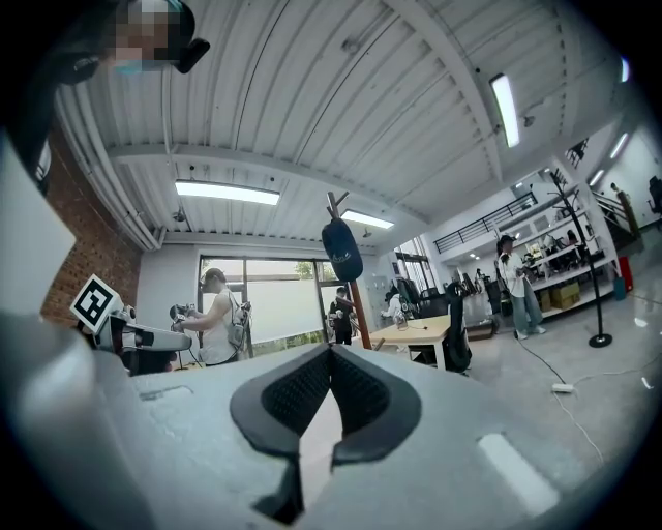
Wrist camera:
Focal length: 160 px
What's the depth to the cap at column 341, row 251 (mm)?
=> Roughly 592mm.
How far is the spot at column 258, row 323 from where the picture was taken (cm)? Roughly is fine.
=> Roughly 290cm.
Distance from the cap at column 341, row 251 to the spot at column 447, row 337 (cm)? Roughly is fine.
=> Roughly 132cm.
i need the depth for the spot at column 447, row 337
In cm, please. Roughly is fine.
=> Roughly 114cm.
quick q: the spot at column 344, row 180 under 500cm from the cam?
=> Yes.
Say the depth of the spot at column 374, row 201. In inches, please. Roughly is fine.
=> Roughly 93in.
